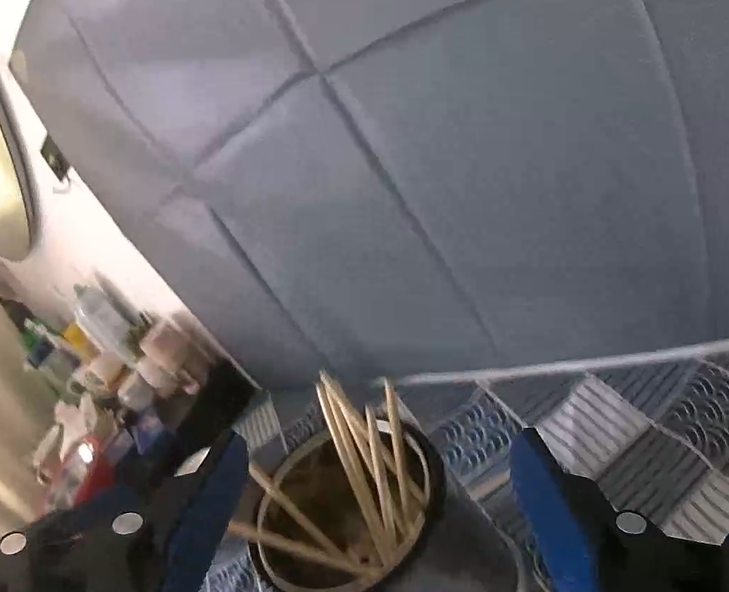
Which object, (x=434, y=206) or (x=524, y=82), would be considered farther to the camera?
(x=434, y=206)

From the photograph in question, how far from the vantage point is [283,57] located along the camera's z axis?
271 mm

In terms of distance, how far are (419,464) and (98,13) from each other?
0.46 m

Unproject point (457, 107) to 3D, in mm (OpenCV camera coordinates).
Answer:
(58, -120, 252)

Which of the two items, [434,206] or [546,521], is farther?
[434,206]

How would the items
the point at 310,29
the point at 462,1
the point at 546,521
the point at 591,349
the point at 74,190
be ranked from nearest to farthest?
the point at 546,521 → the point at 462,1 → the point at 310,29 → the point at 591,349 → the point at 74,190

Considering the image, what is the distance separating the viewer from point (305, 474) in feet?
0.75

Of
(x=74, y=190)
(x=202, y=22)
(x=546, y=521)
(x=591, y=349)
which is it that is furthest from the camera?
(x=74, y=190)

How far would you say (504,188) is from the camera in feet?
0.91

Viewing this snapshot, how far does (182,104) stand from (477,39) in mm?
253

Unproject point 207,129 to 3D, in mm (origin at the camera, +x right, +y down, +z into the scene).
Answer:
(-136, -146, 340)

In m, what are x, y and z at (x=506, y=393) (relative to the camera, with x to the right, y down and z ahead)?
(0.135, 0.092, 0.389)

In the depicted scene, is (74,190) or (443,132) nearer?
(443,132)

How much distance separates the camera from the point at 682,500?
21.6cm

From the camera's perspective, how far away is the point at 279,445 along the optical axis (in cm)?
51.1

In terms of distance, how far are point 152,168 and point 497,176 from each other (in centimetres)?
34.0

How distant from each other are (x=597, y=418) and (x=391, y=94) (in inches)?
11.62

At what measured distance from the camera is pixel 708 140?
0.19 m

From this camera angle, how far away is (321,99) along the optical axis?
0.28 metres

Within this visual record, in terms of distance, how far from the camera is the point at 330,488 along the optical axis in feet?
0.76

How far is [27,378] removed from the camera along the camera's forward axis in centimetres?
82.7

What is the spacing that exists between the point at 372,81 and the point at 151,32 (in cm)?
20.8

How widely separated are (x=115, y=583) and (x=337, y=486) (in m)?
0.19
